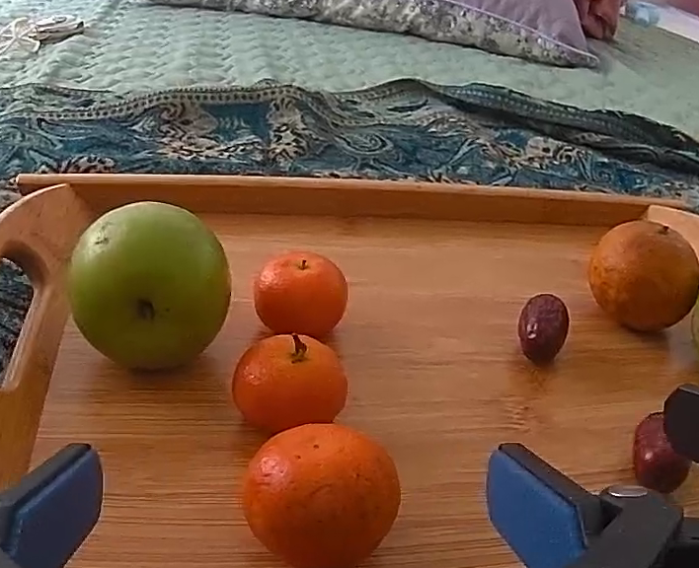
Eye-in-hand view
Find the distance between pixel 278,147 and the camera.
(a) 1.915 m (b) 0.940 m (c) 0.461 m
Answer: c
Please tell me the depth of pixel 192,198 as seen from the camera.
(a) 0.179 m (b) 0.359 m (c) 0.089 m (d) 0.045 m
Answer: b
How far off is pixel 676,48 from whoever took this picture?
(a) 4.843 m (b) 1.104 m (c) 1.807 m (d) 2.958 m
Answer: b
